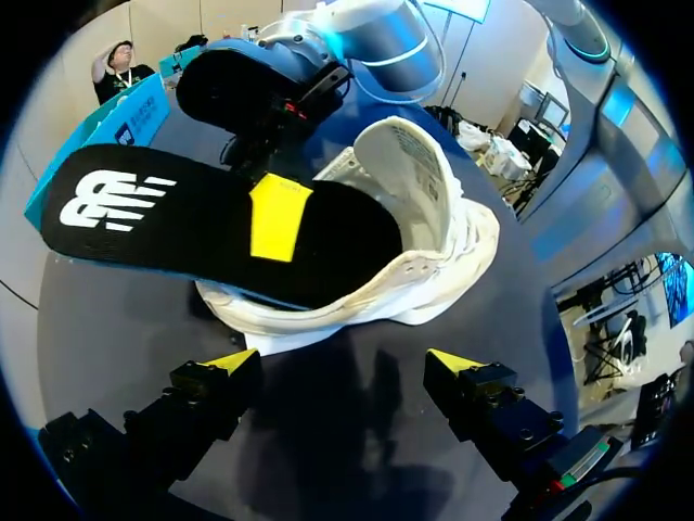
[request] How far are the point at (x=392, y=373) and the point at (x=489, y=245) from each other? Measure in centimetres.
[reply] 15.1
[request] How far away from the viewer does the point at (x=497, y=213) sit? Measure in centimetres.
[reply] 30.1
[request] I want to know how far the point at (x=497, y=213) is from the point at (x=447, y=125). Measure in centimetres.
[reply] 203.3
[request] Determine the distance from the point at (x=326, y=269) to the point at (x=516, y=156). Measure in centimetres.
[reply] 232.3
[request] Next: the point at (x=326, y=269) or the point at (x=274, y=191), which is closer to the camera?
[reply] point at (x=274, y=191)
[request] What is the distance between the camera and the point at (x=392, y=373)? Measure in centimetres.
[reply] 18.9
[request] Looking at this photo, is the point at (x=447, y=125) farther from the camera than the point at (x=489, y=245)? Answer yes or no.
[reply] Yes.
